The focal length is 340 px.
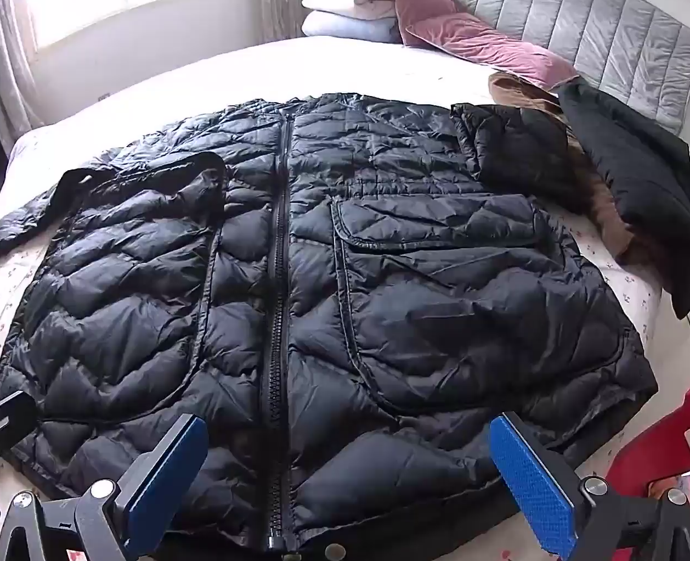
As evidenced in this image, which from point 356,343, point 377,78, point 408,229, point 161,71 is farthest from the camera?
point 161,71

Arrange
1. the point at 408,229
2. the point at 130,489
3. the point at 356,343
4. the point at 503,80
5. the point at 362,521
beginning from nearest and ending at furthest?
the point at 130,489 → the point at 362,521 → the point at 356,343 → the point at 408,229 → the point at 503,80

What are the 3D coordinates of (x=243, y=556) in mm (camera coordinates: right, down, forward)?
(-51, 132, 120)

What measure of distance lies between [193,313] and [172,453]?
0.154 meters

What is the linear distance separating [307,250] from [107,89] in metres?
2.477

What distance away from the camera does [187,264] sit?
247 mm

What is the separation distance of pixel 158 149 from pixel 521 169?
0.488 metres

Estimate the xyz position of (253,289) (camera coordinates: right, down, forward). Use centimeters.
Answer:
(-6.8, 0.6, 24.8)

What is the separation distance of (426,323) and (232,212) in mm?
213

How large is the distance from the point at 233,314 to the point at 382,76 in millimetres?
853

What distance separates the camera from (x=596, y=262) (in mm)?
312

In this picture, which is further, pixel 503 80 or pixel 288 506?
pixel 503 80

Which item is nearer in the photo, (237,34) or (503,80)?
(503,80)

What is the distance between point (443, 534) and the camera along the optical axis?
0.132 metres

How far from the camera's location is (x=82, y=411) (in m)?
0.162

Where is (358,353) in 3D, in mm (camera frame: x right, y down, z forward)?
(8, 43, 197)

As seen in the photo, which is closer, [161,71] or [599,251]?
[599,251]

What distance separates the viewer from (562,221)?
362 mm

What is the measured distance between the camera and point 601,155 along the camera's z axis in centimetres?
35.8

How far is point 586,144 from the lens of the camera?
415 mm

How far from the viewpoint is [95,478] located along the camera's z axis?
131 mm

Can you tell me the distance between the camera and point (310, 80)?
30.74 inches

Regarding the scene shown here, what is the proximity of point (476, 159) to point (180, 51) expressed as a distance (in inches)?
98.30
